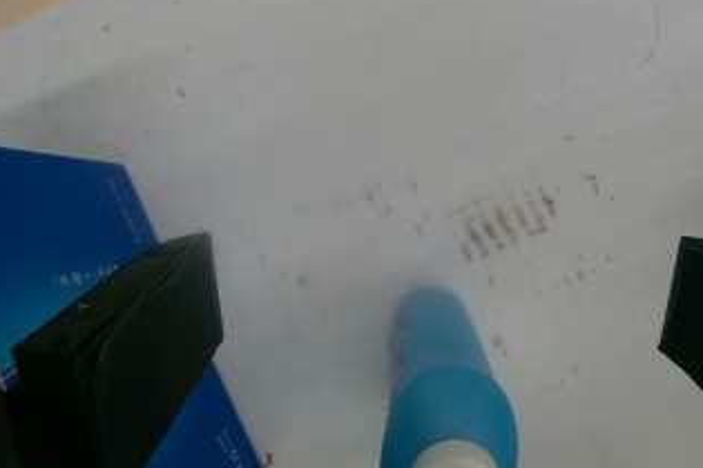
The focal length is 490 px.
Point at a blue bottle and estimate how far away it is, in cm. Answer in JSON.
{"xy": [451, 435], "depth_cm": 17.0}
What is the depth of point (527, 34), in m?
0.33
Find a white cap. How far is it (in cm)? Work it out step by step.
Position in the image: (454, 464)
Opposite edges: (416, 462), (494, 462)
Apparent size = 494 - 416 = 78 px
True size ≈ 2.6 cm
Depth = focal length × true size / apparent size = 490 × 2.6 / 78 = 16.3 cm
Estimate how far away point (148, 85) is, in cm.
33.7
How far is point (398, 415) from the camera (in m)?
0.18
